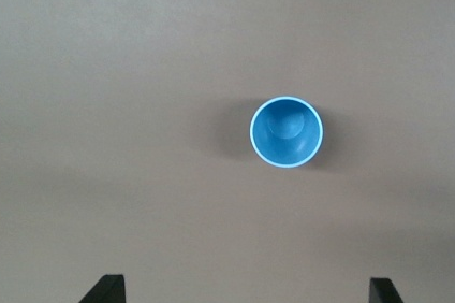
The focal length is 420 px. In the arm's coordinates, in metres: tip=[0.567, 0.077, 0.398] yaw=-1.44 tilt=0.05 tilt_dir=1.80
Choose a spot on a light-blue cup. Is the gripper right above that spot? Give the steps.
Light-blue cup: pixel (287, 128)
Going straight down, the gripper lands at: (281, 147)
Offset right in the picture ≈ 0.007 m
Offset up in the picture ≈ 0.020 m
Picture right, in the arm's axes = (cos(yaw), sin(yaw)) = (cos(-1.44), sin(-1.44)) = (0.130, -0.991)
Picture up, in the arm's axes = (-sin(yaw), cos(yaw)) = (0.991, 0.130)
Move = offset right * picture right + offset up * picture up = 0.007 * (0.130, -0.991) + 0.020 * (0.991, 0.130) = (0.021, -0.004) m
New position = tip + move = (0.567, 0.077) + (0.021, -0.004) = (0.588, 0.073) m
Distance to move = sqrt(0.021^2 + (-0.004)^2) = 0.021 m
Lined up (within 0.02 m)? 0.021 >= 0.02, so no
